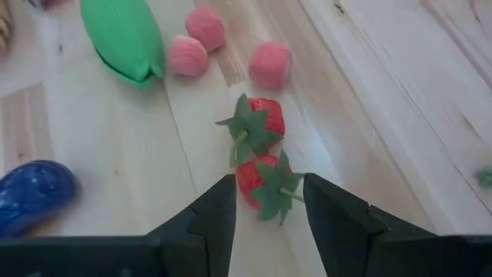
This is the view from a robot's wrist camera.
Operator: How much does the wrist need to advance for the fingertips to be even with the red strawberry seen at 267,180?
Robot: About 2.1 cm
